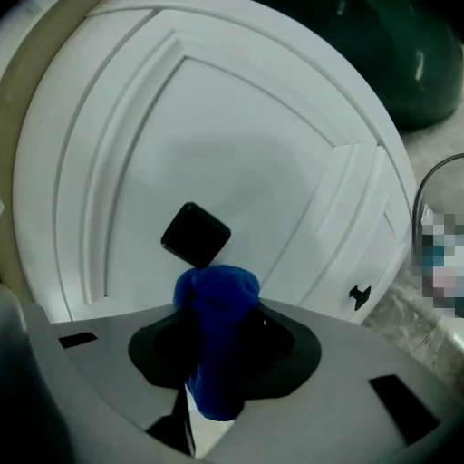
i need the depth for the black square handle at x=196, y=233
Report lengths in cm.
7.1 centimetres

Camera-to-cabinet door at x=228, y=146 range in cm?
7.4 centimetres

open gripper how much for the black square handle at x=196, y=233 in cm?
3.0 centimetres

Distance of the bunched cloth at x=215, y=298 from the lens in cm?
8.5 centimetres

